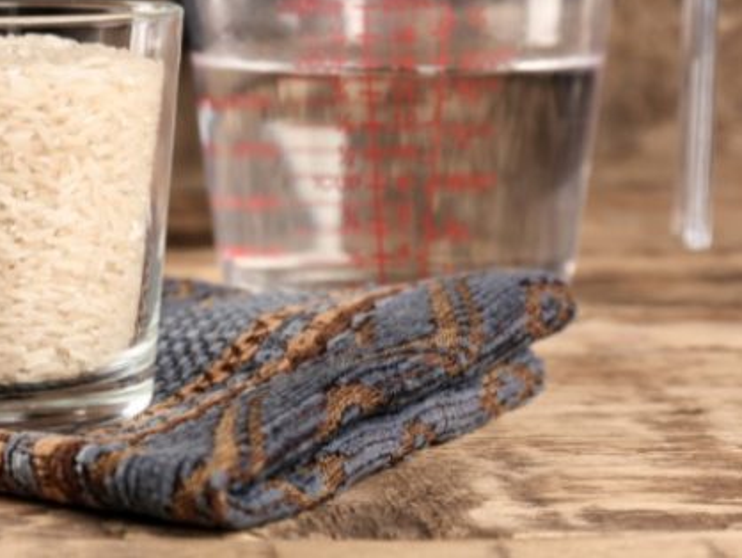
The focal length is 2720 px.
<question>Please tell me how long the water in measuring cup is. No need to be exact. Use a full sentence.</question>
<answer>The estimate for the length of the water in measuring cup is 4 inches.</answer>
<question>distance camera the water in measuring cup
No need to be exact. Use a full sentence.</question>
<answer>By my estimate, the water in measuring cup is 31 inches from the camera.</answer>
